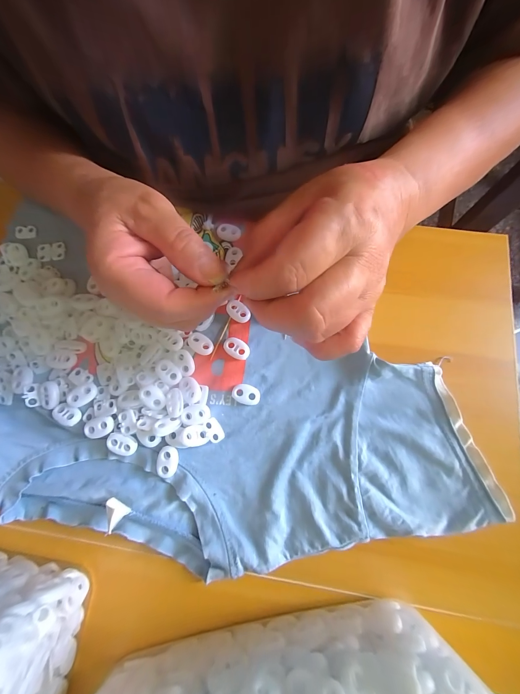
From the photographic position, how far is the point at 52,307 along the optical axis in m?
0.22

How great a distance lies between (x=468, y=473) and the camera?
189 millimetres

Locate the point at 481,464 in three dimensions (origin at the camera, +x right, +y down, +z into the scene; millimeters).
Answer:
(159, 85, 188)

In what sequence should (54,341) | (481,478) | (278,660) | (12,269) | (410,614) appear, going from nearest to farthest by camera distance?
(278,660)
(410,614)
(481,478)
(54,341)
(12,269)

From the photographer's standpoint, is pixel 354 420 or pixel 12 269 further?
pixel 12 269

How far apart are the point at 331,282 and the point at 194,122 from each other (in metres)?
0.15

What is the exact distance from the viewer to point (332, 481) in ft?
0.63

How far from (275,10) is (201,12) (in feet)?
0.13

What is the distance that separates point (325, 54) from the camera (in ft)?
0.48

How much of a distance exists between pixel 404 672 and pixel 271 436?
0.13 meters

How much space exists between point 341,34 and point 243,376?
0.698 ft

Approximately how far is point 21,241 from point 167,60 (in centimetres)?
21.2

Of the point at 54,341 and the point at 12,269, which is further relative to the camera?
the point at 12,269

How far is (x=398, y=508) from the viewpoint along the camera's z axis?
0.610 ft

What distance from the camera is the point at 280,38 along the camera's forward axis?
0.468 feet

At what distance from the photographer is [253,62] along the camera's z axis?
0.15 metres

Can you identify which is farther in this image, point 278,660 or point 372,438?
point 372,438

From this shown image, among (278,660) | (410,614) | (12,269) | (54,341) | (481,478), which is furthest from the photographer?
(12,269)

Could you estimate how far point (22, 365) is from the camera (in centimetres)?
21.6

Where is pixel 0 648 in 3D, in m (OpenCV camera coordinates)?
(-0.119, 0.138, 0.120)

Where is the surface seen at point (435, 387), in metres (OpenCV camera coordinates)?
(0.137, 0.031, 0.204)

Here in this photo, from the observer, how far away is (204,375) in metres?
0.22
